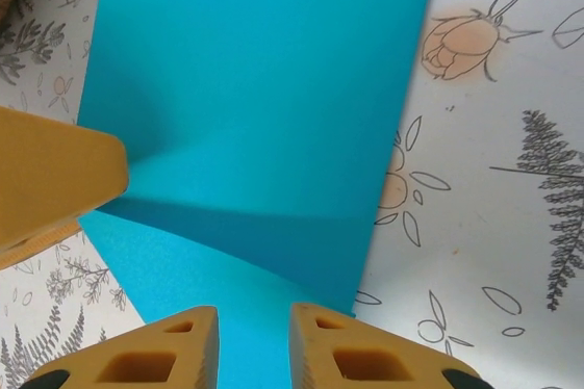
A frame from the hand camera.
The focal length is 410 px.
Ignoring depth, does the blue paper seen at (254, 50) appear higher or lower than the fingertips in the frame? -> Higher
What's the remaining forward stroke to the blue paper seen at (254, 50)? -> Around 7.2 centimeters
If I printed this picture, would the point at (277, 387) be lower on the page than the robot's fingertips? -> Yes
